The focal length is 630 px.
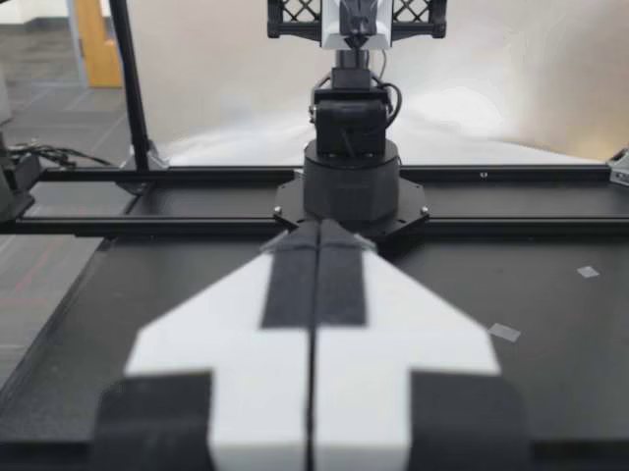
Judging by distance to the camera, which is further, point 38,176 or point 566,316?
point 38,176

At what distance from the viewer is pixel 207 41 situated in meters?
0.94

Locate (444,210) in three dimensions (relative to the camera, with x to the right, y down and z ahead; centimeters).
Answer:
(17.7, -4.6, 83.2)

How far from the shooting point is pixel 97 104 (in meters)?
3.71

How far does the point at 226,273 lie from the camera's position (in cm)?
73.7

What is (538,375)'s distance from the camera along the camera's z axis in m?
0.56

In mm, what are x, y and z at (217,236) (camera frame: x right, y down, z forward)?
(-123, -10, 818)

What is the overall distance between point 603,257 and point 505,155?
0.30 m

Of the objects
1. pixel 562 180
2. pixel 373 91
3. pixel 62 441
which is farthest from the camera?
pixel 562 180

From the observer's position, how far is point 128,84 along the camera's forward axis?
90.6 centimetres

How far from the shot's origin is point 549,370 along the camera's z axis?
567 mm

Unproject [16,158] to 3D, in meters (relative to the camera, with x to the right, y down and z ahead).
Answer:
(-0.416, -0.122, 0.881)

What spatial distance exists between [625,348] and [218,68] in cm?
68.7

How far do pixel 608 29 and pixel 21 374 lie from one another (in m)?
0.92

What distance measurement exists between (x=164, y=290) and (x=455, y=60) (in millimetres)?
592

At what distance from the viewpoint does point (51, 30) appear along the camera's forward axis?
5147 mm

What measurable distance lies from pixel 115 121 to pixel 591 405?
326.6cm

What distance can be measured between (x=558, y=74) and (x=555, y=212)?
0.947 ft

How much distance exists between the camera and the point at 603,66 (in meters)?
0.97

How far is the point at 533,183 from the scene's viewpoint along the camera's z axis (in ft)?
2.94

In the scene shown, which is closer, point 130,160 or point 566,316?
point 566,316

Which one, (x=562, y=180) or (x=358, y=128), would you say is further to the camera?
(x=562, y=180)

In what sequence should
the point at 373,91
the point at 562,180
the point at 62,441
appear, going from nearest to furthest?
the point at 62,441 < the point at 373,91 < the point at 562,180
